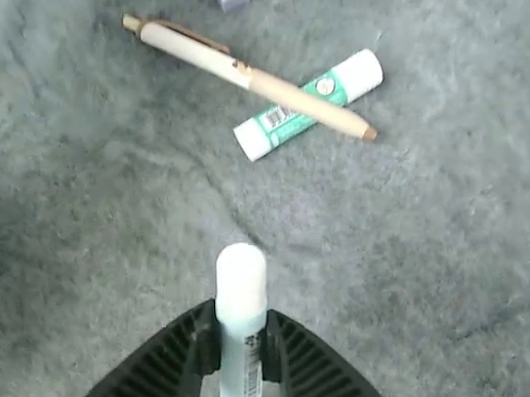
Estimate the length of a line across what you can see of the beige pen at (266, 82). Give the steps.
True size ≈ 14.7 cm
Endpoints: (123, 16), (376, 134)
Size in the image = √((376 - 123)² + (134 - 16)²) = 279 px
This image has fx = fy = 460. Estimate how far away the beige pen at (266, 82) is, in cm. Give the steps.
Distance = focal length × true size / size in the image = 460 × 14.7 / 279 = 24.2 cm
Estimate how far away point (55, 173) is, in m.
0.251
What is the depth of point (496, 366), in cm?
26.5
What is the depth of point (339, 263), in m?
0.259
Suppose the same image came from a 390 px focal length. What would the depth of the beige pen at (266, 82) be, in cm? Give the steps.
Distance = focal length × true size / size in the image = 390 × 14.7 / 279 = 20.5 cm
